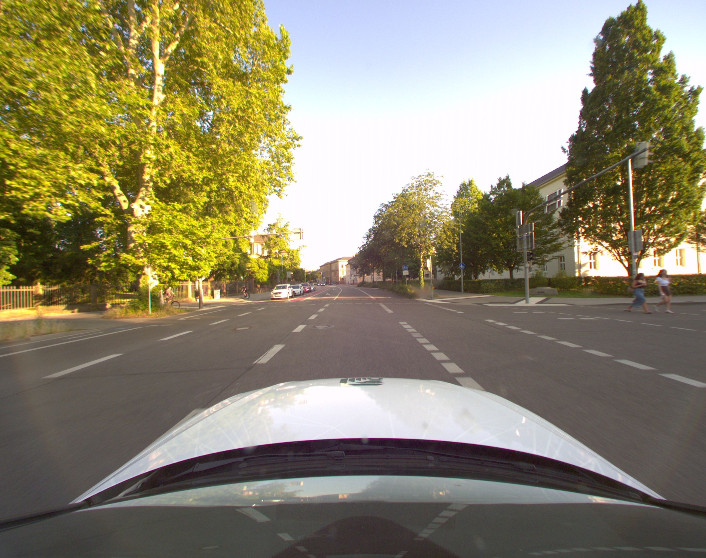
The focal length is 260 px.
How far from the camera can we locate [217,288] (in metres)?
32.1

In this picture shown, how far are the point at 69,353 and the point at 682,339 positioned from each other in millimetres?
15036

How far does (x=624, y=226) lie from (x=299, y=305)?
75.7ft

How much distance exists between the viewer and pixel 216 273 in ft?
121

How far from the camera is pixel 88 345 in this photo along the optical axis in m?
7.55

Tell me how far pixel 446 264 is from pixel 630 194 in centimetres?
1699

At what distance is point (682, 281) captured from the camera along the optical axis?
16.0 meters

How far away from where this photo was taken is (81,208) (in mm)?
11111

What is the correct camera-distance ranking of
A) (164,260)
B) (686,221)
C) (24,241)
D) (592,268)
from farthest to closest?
(592,268) > (24,241) > (686,221) > (164,260)

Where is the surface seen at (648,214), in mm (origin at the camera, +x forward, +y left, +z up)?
(17516, -19276, 4132)

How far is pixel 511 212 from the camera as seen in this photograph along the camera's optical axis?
78.8 ft

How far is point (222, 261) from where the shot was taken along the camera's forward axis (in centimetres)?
3271

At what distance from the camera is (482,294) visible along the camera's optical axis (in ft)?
72.3

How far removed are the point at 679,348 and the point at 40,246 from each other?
39.4 metres

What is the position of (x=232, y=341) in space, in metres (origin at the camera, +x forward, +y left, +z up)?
(7.15, 3.40, -1.72)

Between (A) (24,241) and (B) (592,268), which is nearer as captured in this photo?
(A) (24,241)

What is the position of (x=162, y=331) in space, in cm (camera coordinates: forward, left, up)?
(954, 708, -194)

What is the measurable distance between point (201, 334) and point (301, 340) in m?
3.85

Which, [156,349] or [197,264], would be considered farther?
[197,264]

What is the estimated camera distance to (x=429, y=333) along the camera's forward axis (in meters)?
7.43

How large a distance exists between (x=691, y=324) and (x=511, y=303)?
8.18 m

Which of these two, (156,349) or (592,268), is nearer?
(156,349)

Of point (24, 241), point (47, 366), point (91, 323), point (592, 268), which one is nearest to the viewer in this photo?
point (47, 366)
